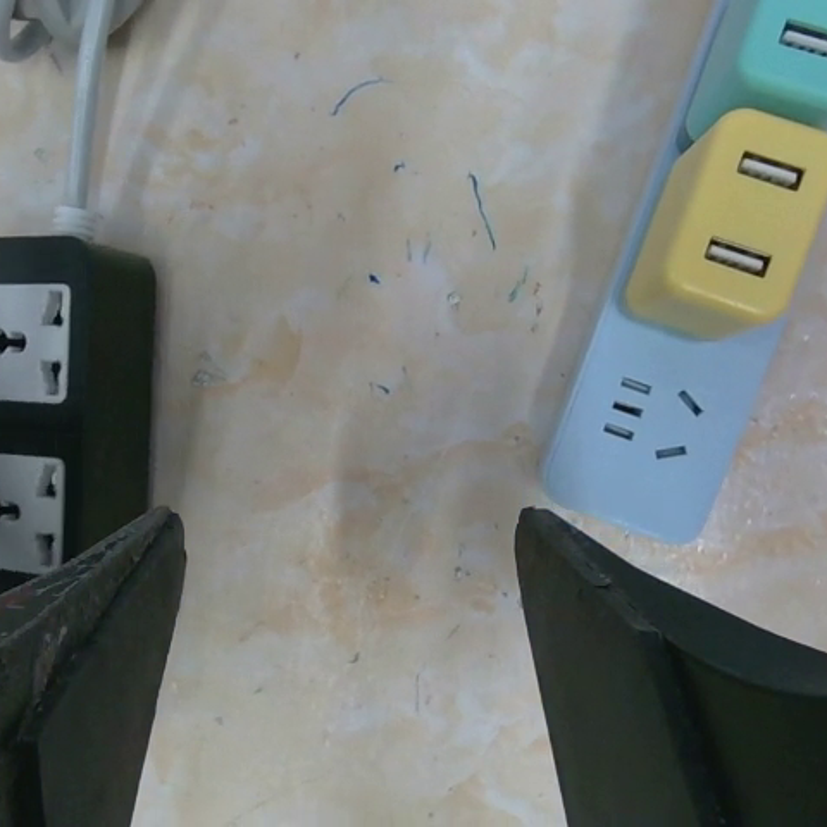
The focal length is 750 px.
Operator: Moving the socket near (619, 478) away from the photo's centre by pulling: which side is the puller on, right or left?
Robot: right
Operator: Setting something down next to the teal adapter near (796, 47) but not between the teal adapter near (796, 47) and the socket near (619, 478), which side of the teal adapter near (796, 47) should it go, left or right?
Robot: right
